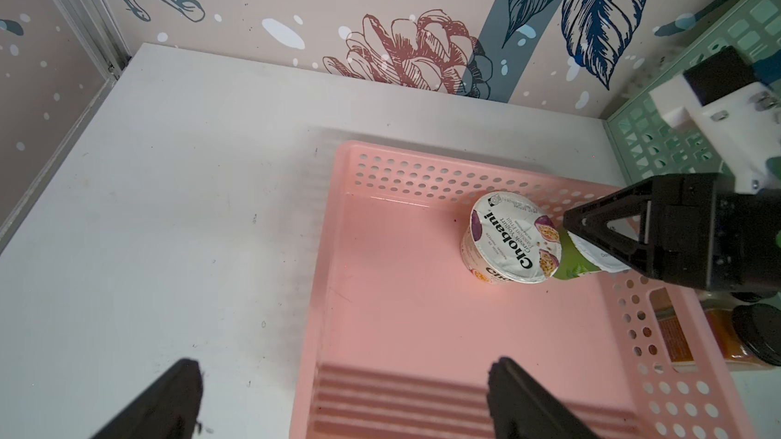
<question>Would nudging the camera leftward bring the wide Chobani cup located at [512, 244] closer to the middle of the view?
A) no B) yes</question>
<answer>A) no</answer>
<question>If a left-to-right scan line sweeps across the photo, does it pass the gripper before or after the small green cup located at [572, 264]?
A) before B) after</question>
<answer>A) before</answer>
